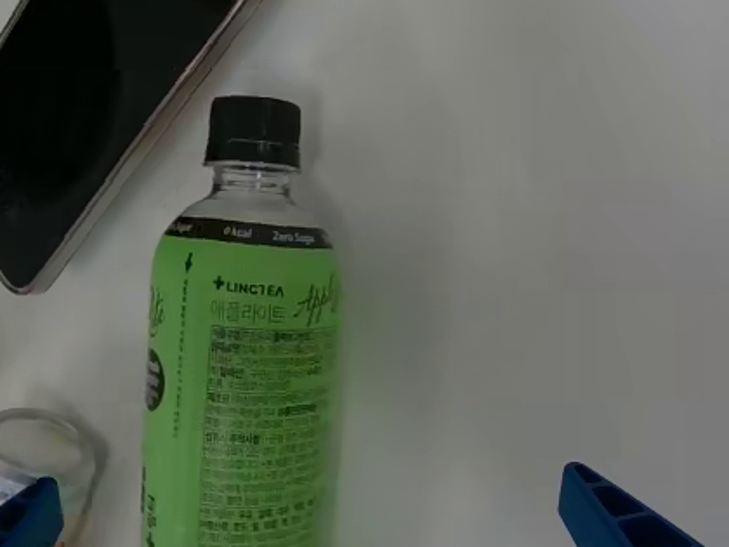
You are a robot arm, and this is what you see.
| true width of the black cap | 0.028 metres |
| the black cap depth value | 0.213 metres |
